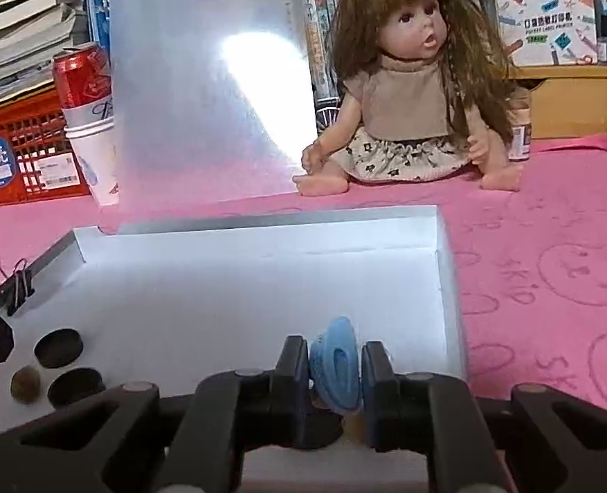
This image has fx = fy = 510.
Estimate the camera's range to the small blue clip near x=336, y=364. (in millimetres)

About 132 mm

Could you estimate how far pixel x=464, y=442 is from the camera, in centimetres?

About 7.0 cm

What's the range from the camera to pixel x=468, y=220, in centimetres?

About 39.7 cm

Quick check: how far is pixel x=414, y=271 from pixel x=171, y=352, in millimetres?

About 162 mm

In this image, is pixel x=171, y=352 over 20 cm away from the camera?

Yes

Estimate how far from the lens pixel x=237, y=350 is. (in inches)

About 11.3 in

